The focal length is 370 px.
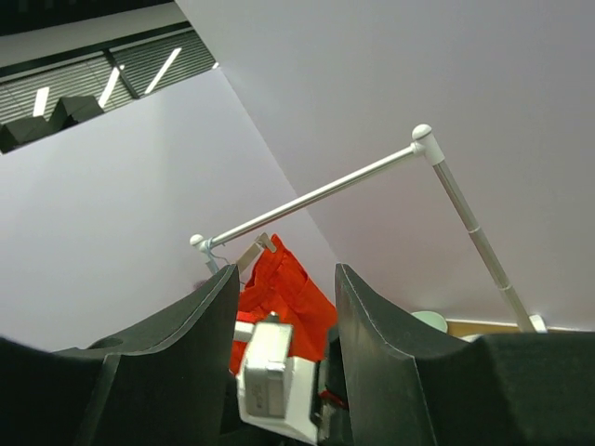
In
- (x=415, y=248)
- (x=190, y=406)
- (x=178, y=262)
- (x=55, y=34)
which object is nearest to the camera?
(x=190, y=406)

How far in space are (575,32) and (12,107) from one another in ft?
9.279

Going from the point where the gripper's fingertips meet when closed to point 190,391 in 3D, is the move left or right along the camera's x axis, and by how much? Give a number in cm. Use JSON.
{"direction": "left", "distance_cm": 2.0}

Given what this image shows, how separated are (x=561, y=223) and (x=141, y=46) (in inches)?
118.28

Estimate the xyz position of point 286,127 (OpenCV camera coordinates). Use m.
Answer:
(-0.037, -0.274, 1.028)

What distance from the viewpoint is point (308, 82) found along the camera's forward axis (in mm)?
890

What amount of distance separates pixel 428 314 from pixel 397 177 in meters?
0.431

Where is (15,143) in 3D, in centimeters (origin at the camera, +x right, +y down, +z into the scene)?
(-149.1, -42.7, 188.8)

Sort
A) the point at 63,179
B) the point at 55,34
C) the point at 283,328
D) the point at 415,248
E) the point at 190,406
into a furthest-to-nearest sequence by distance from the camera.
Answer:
1. the point at 55,34
2. the point at 415,248
3. the point at 63,179
4. the point at 283,328
5. the point at 190,406

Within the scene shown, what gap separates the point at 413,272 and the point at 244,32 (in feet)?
2.598

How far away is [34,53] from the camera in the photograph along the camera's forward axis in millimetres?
2360

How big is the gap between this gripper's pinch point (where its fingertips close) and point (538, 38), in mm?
636

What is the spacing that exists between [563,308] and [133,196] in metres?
0.996

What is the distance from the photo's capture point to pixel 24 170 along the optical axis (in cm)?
73.5

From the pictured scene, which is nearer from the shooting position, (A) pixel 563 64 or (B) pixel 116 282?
(A) pixel 563 64

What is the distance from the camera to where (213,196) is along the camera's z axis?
0.974m

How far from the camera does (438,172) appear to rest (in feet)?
1.873

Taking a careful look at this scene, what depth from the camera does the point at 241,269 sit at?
81.5 centimetres

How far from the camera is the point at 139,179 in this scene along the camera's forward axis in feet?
2.843

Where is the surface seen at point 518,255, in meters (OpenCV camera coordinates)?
(0.474, 0.067, 0.786)

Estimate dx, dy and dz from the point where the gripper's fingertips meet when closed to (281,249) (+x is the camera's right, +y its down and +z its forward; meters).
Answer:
(-0.041, 0.042, 0.771)

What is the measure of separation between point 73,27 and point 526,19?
2947 mm

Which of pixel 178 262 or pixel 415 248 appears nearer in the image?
pixel 178 262

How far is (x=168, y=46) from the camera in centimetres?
287.8

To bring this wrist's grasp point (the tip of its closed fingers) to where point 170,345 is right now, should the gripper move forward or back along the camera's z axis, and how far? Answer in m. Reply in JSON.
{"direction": "back", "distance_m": 0.075}

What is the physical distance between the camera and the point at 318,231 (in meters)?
1.191

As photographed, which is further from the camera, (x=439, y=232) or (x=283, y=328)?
(x=439, y=232)
